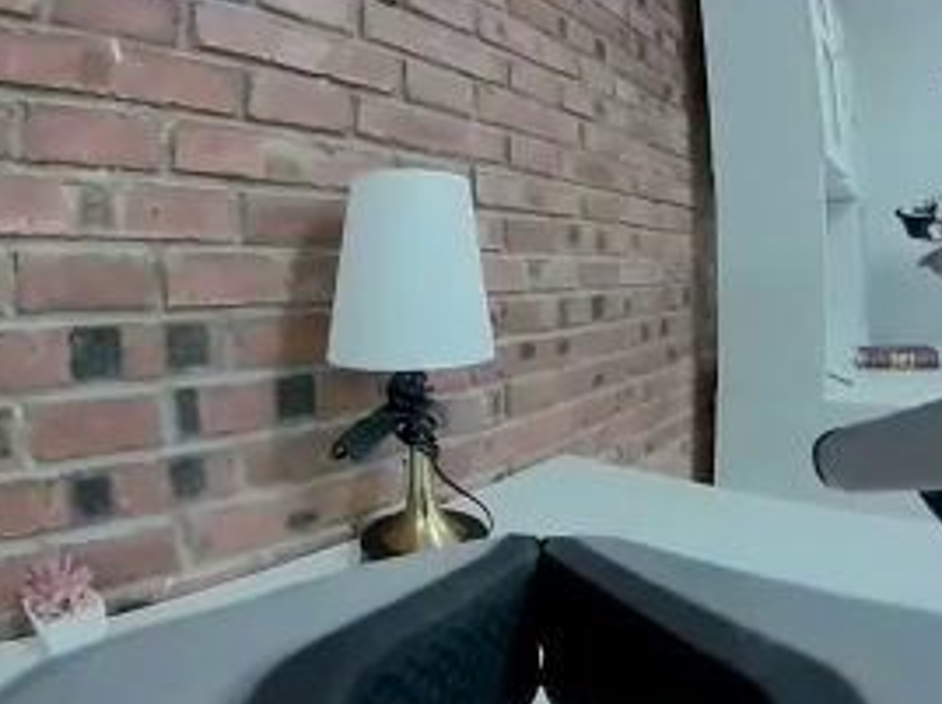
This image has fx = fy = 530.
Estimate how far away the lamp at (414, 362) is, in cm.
46.0
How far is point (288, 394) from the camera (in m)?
0.490
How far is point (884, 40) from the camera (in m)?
1.876
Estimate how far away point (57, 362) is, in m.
0.330
